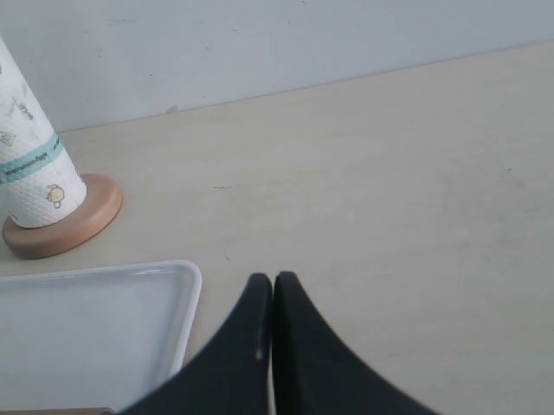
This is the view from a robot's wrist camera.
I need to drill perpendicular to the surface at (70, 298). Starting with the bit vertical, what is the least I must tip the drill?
0°
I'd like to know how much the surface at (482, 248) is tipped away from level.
0°
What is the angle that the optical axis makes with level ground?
37°
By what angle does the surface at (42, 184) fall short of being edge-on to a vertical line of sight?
2°
